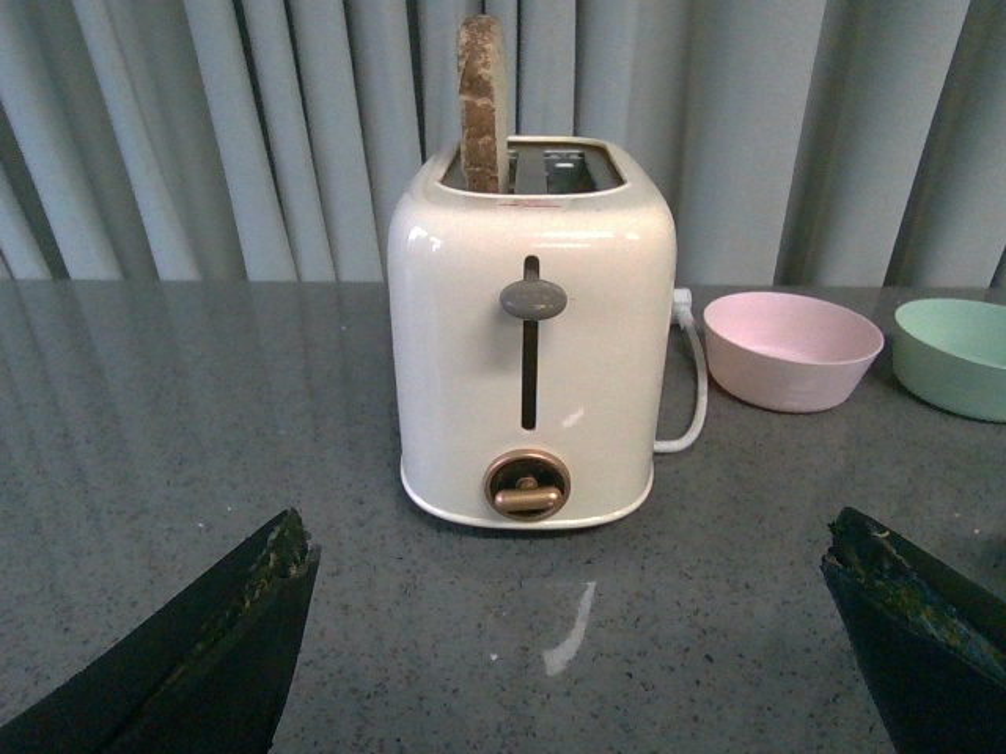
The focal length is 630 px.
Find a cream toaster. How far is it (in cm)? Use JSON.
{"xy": [532, 291], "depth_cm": 22.7}
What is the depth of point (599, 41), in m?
0.517
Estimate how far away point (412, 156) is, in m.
0.587
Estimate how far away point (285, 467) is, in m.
0.374
